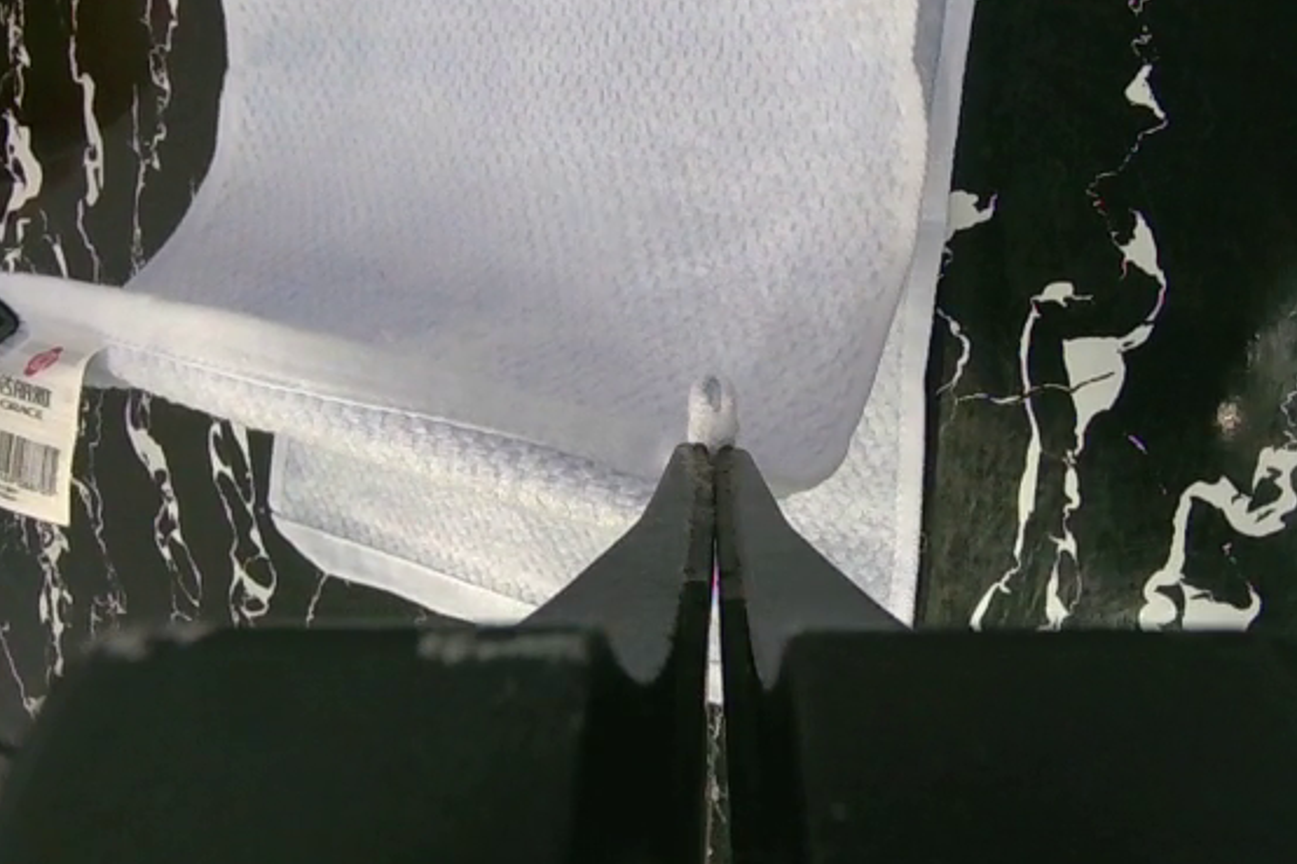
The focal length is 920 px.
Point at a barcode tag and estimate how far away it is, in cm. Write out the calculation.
Position in the image: (26, 389)
Edges: (9, 511), (38, 328)
Size in the image = sqrt((38 - 9)**2 + (511 - 328)**2) = 185 px
Physical size ~ 4.6 cm
Depth = focal length * physical size / size in the image = 920 * 4.6 / 185 = 22.9 cm
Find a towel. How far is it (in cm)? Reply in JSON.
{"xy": [600, 55], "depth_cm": 24.1}
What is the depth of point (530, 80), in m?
0.251
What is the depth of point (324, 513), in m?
0.330
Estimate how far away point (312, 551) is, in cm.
33.7
